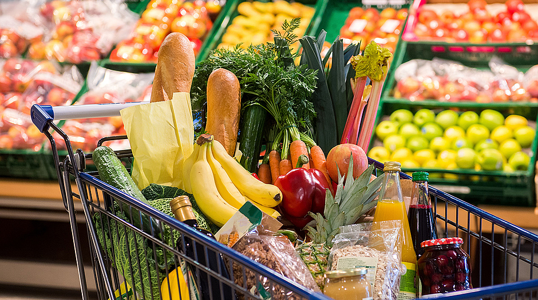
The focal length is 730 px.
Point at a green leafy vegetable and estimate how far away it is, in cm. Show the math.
Pixel: (266, 85)
Edges: (211, 55), (315, 112)
Span in the image = √((315 − 211)² + (112 − 55)²) = 119 px
Physical span ≈ 24.9 cm
Distance = focal length × physical span ÷ span in the image = 730 × 24.9 ÷ 119 = 152.7 cm
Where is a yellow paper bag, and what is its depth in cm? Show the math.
Pixel: (159, 139)
Edges: (155, 182), (174, 93)
Span in the image = √((174 − 155)² + (182 − 93)²) = 91 px
Physical span ≈ 17.3 cm
Distance = focal length × physical span ÷ span in the image = 730 × 17.3 ÷ 91 = 138.8 cm
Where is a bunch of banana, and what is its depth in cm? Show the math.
Pixel: (224, 182)
Edges: (186, 158), (276, 217)
Span in the image = √((276 − 186)² + (217 − 158)²) = 108 px
Physical span ≈ 19.8 cm
Distance = focal length × physical span ÷ span in the image = 730 × 19.8 ÷ 108 = 133.8 cm
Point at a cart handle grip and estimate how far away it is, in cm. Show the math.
Pixel: (75, 113)
Edges: (31, 117), (148, 102)
Span in the image = √((148 − 31)² + (117 − 102)²) = 118 px
Physical span ≈ 20.9 cm
Distance = focal length × physical span ÷ span in the image = 730 × 20.9 ÷ 118 = 129.3 cm
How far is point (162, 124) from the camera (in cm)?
137.5
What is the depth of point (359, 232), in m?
1.246
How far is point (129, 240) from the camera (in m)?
1.185
